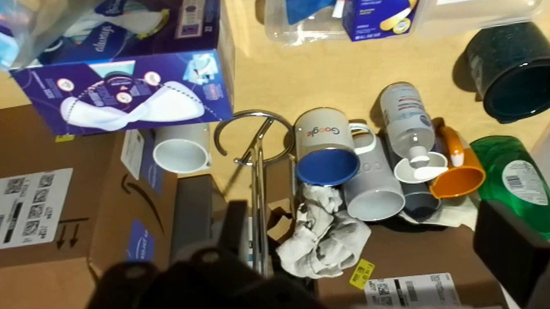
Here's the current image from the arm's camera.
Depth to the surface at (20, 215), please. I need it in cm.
about 48.9 cm

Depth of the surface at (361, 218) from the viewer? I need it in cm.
about 68.5 cm

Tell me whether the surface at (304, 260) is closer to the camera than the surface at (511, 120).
no

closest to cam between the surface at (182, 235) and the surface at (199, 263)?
the surface at (199, 263)

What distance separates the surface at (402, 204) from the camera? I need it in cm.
about 66.4 cm

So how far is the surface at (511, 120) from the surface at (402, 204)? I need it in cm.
about 19.8 cm

